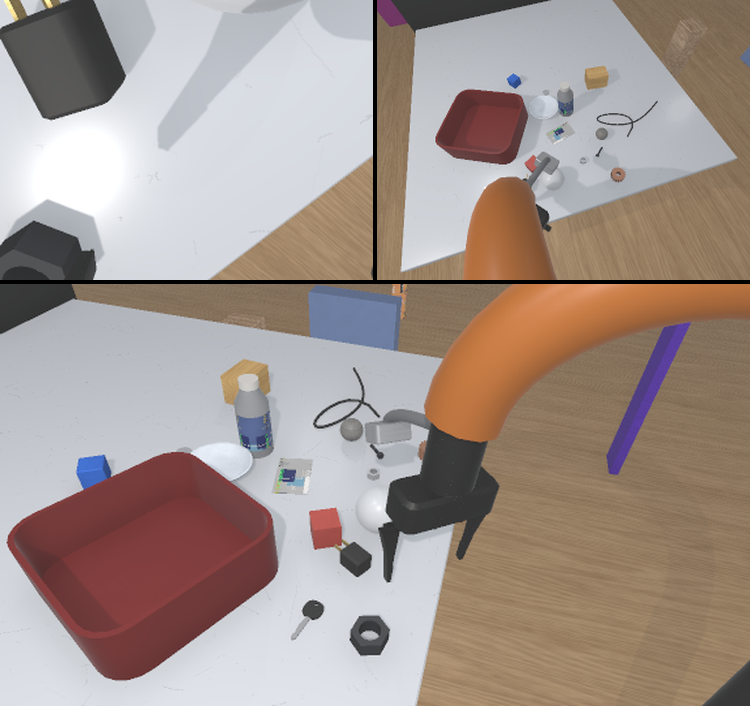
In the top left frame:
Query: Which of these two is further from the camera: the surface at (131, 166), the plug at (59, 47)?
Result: surface at (131, 166)
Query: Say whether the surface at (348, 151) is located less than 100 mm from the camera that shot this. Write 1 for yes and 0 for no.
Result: 0
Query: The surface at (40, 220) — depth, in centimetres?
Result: 20.2
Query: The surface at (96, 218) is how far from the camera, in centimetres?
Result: 19.8
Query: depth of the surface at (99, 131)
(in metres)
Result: 0.176
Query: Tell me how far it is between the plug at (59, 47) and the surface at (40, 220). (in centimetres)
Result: 10.1
